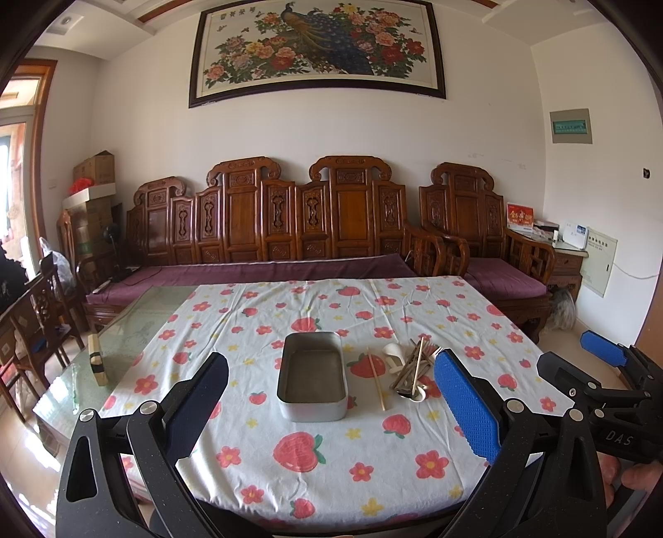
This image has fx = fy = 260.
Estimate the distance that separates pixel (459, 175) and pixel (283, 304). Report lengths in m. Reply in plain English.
Around 1.48 m.

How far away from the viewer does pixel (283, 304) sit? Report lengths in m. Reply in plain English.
About 0.81 m from the camera.

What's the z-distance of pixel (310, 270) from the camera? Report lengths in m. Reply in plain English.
Close to 1.40 m.

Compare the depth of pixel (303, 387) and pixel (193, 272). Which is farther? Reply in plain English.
I think pixel (193, 272).

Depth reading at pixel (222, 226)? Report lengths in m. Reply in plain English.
It's roughly 1.55 m from the lens.

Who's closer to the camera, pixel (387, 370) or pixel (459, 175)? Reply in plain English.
Closer: pixel (387, 370)

